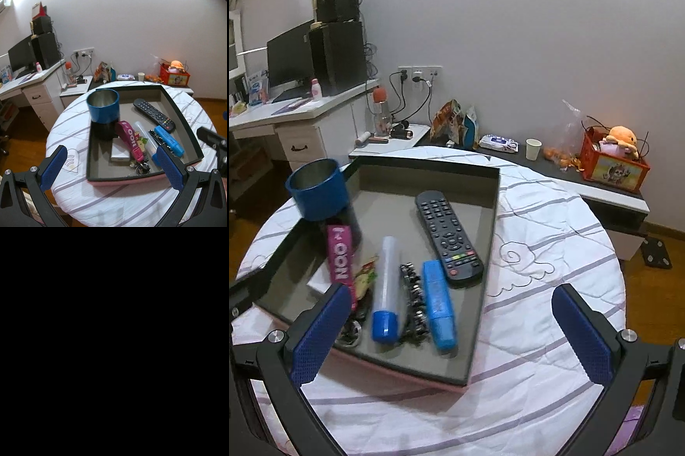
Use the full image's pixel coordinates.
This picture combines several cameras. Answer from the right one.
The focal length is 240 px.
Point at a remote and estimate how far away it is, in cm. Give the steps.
Location: (448, 239)
Edge pixels: (432, 245), (465, 231)
Size in the image = √((465 − 432)² + (245 − 231)²) = 36 px
True size ≈ 4.1 cm
Distance = focal length × true size ÷ size in the image = 240 × 4.1 ÷ 36 = 27.3 cm
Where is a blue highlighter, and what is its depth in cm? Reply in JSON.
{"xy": [438, 306], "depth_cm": 20.7}
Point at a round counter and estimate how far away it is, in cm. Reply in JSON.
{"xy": [552, 223], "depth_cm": 32.0}
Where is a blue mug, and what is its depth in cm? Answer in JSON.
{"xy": [318, 187], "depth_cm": 19.8}
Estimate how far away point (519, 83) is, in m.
0.97
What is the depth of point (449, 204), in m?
0.31
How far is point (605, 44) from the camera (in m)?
0.69
